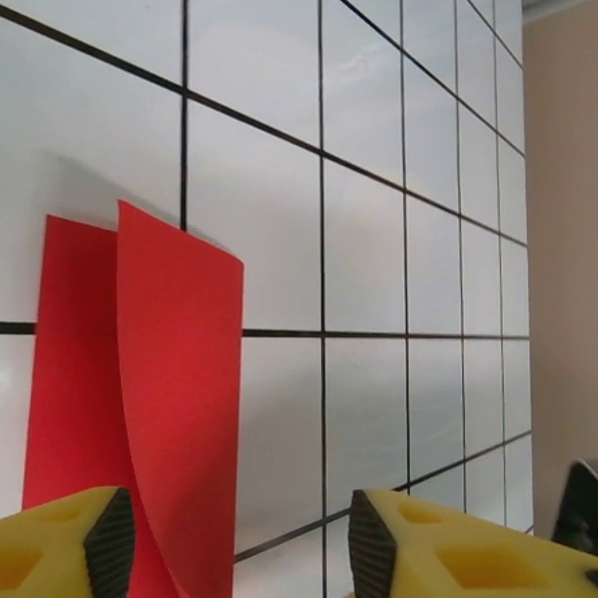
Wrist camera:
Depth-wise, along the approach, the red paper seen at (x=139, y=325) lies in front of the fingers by 4.2 inches.
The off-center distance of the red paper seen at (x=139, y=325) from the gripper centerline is 1.5 inches left.
